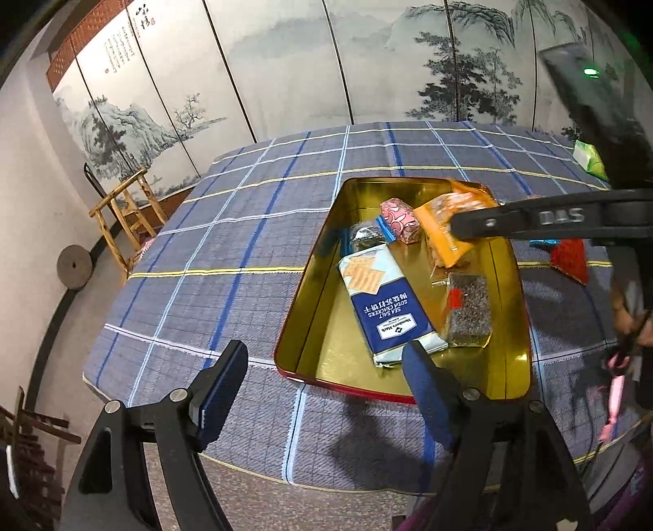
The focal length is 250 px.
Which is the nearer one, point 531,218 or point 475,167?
point 531,218

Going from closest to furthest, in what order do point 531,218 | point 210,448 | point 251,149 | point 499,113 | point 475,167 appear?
point 531,218 < point 210,448 < point 475,167 < point 251,149 < point 499,113

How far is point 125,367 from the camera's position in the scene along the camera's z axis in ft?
0.785

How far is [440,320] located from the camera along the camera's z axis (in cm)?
20.1

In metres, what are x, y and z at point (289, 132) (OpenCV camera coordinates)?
(-0.173, -0.704, 1.070)

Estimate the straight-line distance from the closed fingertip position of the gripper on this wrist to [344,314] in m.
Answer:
0.100

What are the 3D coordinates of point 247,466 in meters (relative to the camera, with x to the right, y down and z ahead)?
(-0.063, 0.153, 0.156)

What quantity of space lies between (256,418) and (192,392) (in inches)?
5.50

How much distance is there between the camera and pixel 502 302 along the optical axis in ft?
0.609

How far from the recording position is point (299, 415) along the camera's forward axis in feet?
0.584

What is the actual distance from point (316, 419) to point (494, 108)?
133.9cm

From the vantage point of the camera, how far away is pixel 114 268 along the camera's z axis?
1.828 m

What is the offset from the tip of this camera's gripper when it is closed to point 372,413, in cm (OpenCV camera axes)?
(3.6, 6.7, 3.7)

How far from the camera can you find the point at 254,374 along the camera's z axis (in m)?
0.209

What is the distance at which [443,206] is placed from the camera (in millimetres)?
167

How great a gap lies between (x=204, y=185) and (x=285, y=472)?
596 millimetres

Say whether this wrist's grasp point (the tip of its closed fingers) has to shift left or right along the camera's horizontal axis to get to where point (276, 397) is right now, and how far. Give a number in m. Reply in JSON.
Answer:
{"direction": "left", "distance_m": 0.041}

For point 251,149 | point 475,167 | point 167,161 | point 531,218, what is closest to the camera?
point 531,218

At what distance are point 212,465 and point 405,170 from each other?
0.458m

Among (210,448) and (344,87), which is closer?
(210,448)

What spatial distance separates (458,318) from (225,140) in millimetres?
1380

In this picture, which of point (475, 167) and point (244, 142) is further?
point (244, 142)

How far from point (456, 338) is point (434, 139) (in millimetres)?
449

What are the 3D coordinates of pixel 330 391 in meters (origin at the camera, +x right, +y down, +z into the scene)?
(0.004, 0.091, 0.186)

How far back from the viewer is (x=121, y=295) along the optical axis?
33.9cm

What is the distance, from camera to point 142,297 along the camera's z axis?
0.316 metres

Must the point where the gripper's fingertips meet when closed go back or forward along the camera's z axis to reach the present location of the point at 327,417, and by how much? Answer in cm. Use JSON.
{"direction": "forward", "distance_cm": 4.2}
